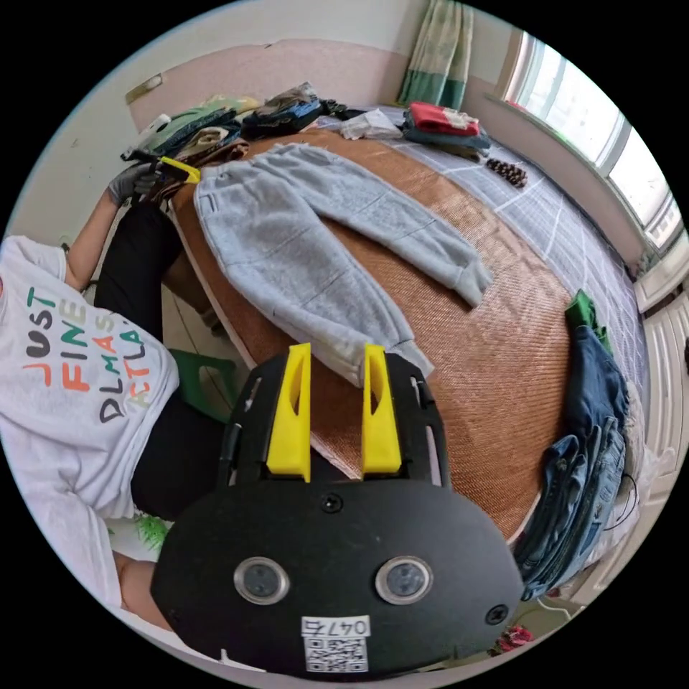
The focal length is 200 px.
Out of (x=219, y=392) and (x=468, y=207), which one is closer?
(x=468, y=207)

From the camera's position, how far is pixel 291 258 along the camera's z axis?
0.894ft

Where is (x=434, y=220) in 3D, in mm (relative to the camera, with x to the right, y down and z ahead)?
(179, -263, 334)

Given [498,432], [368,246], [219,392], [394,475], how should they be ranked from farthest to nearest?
[219,392]
[368,246]
[498,432]
[394,475]

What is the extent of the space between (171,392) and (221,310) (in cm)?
21.4

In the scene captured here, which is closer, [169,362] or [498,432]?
[498,432]

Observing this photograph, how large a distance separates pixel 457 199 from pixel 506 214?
0.191m

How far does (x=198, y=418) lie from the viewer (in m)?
0.328

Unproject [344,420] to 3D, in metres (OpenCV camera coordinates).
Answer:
(-0.002, 0.083, 0.238)

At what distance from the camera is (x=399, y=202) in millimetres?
343

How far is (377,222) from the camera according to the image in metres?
0.316

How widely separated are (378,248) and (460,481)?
375mm

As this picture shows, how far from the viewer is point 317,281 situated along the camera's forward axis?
26.4cm

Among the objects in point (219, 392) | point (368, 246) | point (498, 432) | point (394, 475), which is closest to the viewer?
point (394, 475)

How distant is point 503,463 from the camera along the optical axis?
0.223m

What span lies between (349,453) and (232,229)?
0.401 metres

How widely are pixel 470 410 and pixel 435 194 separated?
0.489 metres

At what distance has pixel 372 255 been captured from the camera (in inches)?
12.02

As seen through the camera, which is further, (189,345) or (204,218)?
(189,345)

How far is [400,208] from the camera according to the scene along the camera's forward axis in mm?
336

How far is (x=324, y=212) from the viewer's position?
31.7cm

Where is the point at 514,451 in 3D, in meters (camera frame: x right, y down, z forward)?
(0.266, 0.156, 0.227)

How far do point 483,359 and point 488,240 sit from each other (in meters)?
0.299
